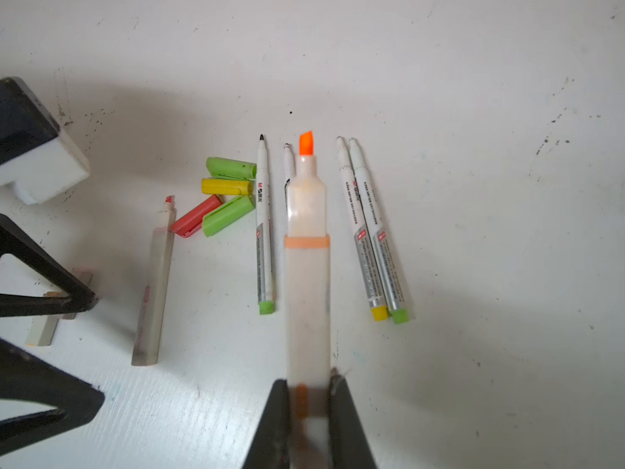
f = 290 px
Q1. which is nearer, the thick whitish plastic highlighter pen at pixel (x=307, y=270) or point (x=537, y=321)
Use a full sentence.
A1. In the depth comparison of the thick whitish plastic highlighter pen at pixel (x=307, y=270) and point (x=537, y=321), the closer one is the thick whitish plastic highlighter pen at pixel (x=307, y=270).

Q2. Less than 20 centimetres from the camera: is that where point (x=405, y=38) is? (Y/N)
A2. N

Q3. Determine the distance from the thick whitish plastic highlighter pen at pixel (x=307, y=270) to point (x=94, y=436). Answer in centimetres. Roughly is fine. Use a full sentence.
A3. distance from the thick whitish plastic highlighter pen at pixel (x=307, y=270) to point (x=94, y=436) is roughly 22 centimetres

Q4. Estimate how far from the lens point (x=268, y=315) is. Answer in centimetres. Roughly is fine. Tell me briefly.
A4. Measured from the camera, point (x=268, y=315) is 20 centimetres away.

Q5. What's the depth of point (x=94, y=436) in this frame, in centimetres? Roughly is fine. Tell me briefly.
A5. Point (x=94, y=436) appears at a camera distance of 19 centimetres.

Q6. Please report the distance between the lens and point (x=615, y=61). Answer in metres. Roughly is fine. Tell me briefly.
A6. The distance between the lens and point (x=615, y=61) is 0.21 metres.

